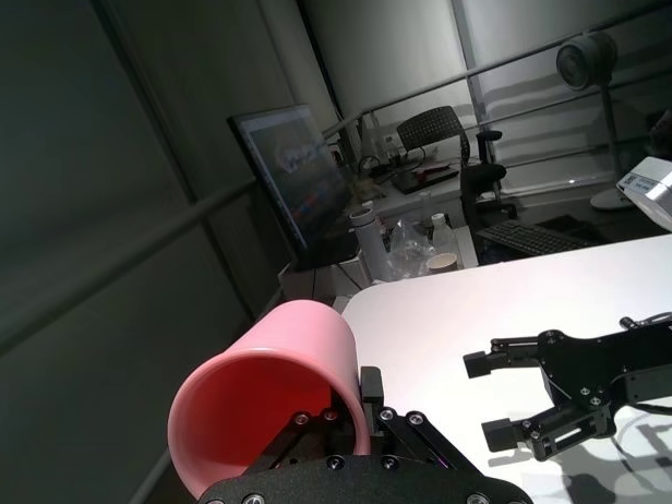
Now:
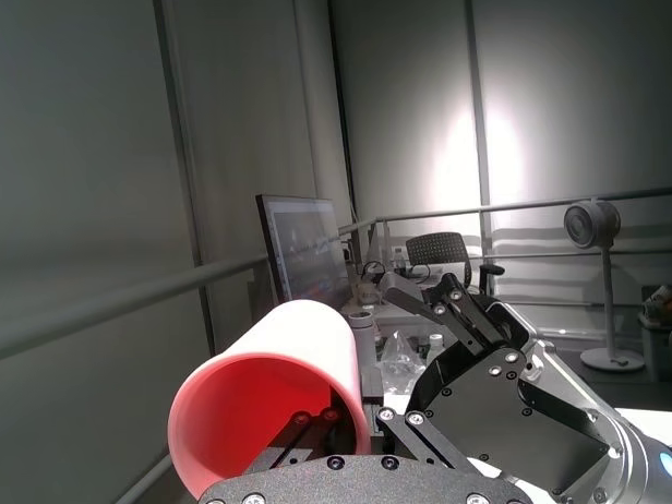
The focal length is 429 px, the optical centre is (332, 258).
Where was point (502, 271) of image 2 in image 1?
[500, 134]
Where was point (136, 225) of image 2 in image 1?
[121, 178]
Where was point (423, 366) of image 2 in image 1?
[432, 247]
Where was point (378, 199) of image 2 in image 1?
[359, 89]
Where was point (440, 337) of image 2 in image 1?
[441, 216]
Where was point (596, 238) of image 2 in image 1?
[592, 76]
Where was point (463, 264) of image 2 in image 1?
[458, 137]
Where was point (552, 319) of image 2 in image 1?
[558, 171]
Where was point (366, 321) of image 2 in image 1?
[368, 217]
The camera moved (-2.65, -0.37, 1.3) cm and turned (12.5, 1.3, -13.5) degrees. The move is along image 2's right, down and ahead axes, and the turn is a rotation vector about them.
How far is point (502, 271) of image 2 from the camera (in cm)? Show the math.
Match in image 1: (500, 134)
Lens distortion: small
Corrected for the turn = (500, 134) rotated by (-12.5, -1.3, 13.5) degrees = (497, 270)
Disparity in x = 497 − 502 = -5 px, too small to triangulate
Estimated depth ≈ 275.4 cm
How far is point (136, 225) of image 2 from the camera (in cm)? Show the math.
Match in image 1: (121, 178)
Lens distortion: small
Corrected for the turn = (121, 178) rotated by (-12.5, -1.3, 13.5) degrees = (128, 224)
Disparity in x = 128 − 136 = -8 px, too small to triangulate
Estimated depth ≈ 109.2 cm
